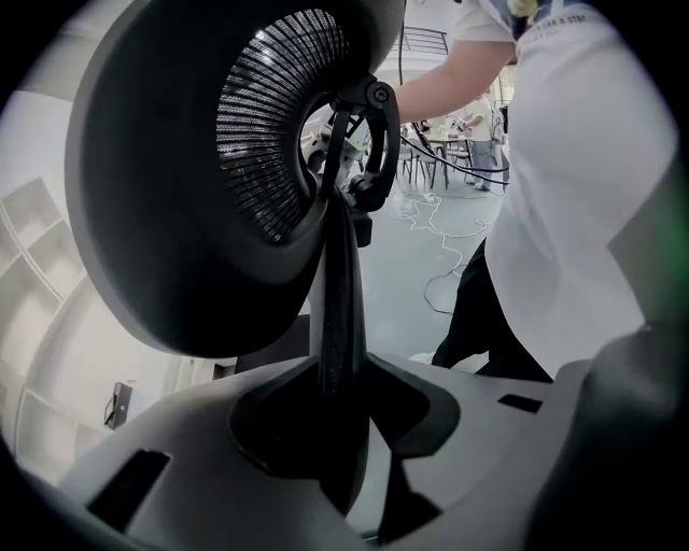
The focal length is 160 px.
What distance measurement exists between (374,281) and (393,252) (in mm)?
359

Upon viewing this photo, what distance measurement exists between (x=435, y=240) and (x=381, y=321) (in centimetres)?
91.3

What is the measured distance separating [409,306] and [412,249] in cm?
57.5

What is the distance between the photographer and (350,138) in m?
0.235

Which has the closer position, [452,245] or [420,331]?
[420,331]

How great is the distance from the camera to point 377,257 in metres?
1.425

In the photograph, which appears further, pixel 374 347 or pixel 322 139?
pixel 374 347

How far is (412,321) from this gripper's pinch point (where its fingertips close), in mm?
984

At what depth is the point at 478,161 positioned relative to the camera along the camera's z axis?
5.281 ft

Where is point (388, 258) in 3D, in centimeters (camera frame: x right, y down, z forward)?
(38.3, -14.6, 137.5)

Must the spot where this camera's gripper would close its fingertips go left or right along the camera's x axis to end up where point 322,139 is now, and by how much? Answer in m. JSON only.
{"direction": "left", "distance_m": 0.049}

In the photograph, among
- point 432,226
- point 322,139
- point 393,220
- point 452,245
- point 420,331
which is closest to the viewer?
point 322,139

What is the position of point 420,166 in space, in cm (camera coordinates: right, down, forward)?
(131.5, -188.6, 233.2)

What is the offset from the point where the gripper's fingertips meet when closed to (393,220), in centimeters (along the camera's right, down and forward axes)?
(55.4, -68.5, 163.6)

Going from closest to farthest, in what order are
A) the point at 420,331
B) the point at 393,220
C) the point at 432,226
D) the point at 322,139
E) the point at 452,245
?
1. the point at 322,139
2. the point at 420,331
3. the point at 452,245
4. the point at 432,226
5. the point at 393,220

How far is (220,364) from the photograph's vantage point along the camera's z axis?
1.092m

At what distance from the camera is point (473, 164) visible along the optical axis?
1741 millimetres

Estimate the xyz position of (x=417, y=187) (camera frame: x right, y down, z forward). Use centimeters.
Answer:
(109.7, -131.9, 214.0)

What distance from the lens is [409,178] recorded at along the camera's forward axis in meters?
2.431

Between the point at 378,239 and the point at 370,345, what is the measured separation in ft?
3.419

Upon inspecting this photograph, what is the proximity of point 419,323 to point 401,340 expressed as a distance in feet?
0.530

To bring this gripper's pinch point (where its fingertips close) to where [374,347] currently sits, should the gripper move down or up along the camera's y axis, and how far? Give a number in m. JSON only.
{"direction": "down", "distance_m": 0.382}

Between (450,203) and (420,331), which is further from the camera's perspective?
(450,203)

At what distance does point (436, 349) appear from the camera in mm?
809

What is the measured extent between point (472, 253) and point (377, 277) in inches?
32.86

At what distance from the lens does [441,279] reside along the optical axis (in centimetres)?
108.7

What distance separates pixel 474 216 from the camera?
1409mm
